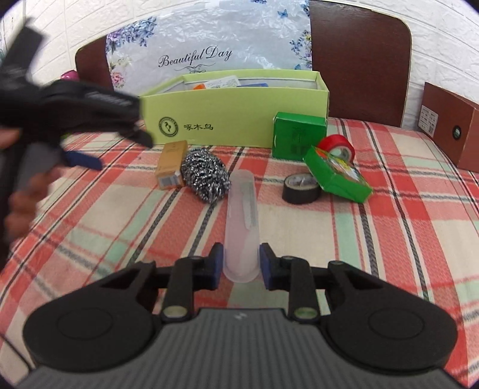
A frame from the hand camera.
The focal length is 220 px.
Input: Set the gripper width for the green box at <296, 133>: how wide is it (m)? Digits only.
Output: 0.058
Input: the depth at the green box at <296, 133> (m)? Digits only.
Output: 0.254
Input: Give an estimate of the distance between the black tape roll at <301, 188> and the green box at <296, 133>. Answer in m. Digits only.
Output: 0.079
